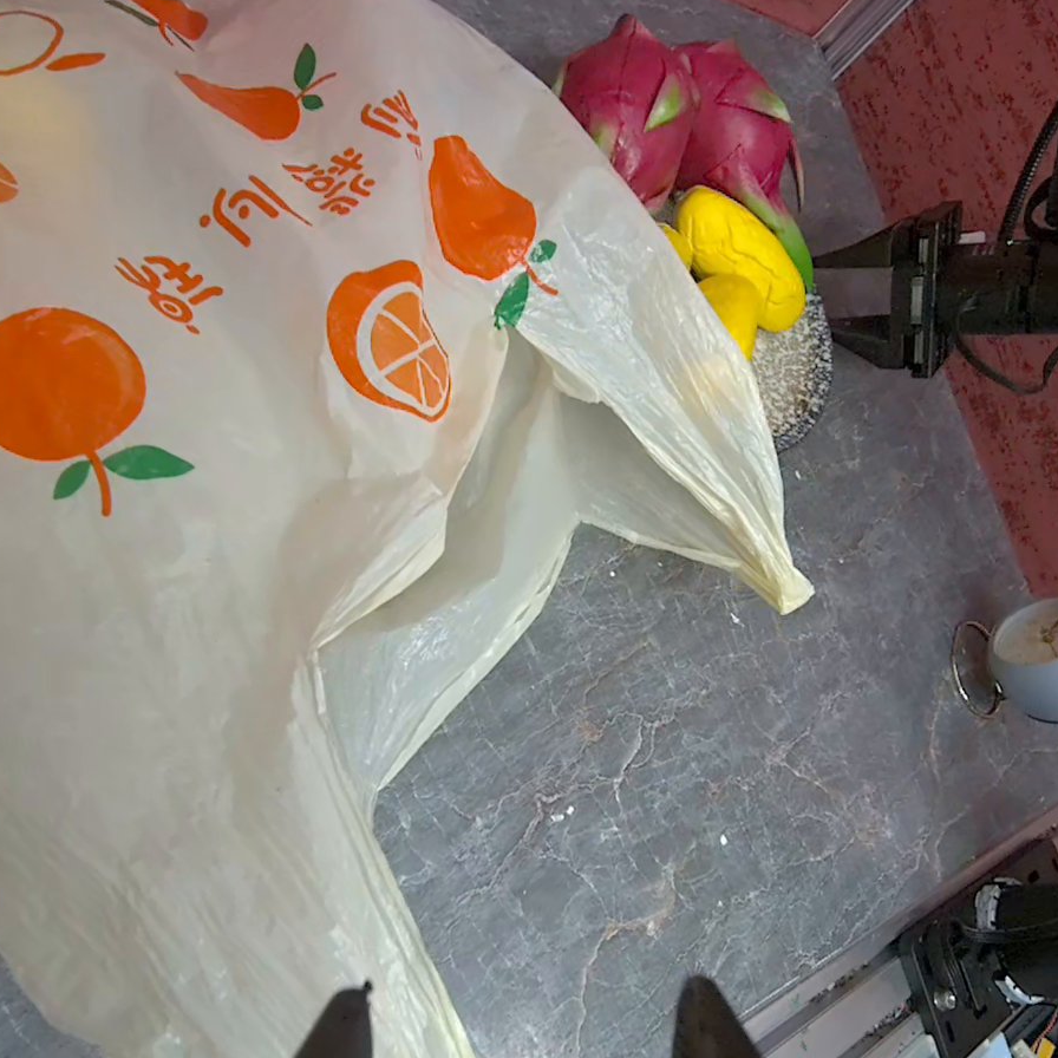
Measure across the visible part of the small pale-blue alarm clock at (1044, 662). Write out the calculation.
Actual size ~ 8.4 cm
Edge pixels: (1044, 599), (1044, 722)
Size in pixels = 722 - 599 = 123 px
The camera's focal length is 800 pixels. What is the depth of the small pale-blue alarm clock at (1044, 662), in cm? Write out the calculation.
Depth = focal length * actual size / size in pixels = 800 * 8.4 / 123 = 54.6 cm
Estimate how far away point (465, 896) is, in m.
0.344
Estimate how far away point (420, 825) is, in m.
0.343
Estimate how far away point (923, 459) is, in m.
0.673
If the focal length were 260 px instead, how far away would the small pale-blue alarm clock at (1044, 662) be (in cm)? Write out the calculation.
Depth = focal length * actual size / size in pixels = 260 * 8.4 / 123 = 17.8 cm
